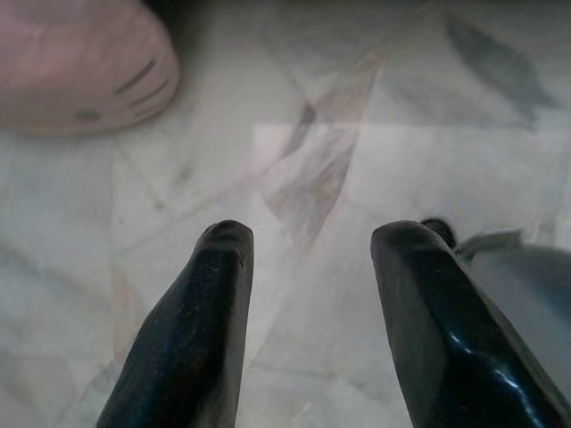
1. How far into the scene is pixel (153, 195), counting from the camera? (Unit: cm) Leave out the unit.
66.0
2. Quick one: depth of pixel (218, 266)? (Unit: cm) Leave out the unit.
6.8
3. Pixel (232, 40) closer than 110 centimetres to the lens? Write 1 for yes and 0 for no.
1
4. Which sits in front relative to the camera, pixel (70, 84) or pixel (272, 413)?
pixel (70, 84)
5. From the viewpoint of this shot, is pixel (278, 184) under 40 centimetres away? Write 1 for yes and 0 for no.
0
